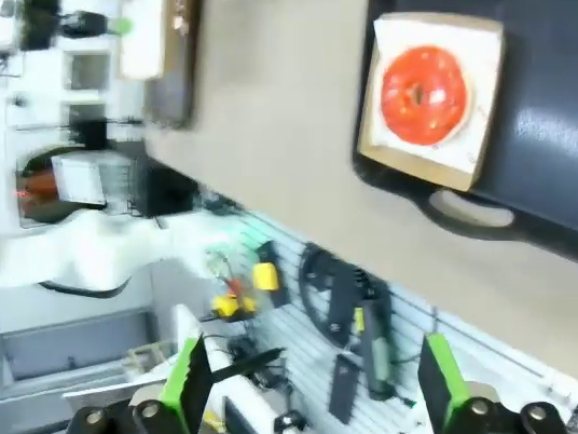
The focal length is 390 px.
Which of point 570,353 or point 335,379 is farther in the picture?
point 335,379

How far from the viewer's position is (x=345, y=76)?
1.480 feet

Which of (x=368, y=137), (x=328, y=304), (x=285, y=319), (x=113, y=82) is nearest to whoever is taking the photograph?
(x=368, y=137)

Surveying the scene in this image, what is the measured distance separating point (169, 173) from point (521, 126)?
160.2cm

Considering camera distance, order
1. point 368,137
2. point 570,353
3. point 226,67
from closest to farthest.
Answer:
point 570,353 → point 368,137 → point 226,67

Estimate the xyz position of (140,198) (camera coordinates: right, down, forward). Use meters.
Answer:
(-0.690, -0.092, 1.736)

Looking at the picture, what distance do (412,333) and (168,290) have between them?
361.4 cm

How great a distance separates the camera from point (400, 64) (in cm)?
33.5

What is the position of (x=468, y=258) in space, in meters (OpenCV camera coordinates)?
(0.173, 0.039, 0.350)

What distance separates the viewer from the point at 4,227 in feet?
10.89

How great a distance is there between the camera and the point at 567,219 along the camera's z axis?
0.26 meters

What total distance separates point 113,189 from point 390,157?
1842mm

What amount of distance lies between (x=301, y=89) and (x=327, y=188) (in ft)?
0.47

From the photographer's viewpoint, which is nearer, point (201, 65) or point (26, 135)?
point (201, 65)

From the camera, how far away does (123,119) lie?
3.87 m

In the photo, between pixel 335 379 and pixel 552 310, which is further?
pixel 335 379

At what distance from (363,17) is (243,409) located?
965 mm

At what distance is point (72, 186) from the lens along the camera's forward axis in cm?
188.3

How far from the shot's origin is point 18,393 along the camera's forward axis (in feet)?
10.62

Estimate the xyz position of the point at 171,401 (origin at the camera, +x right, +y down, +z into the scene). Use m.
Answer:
(-0.034, 0.052, 0.100)

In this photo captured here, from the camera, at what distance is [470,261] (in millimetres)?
349

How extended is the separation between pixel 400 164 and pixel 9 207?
4198mm

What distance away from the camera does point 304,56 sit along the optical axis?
19.85 inches
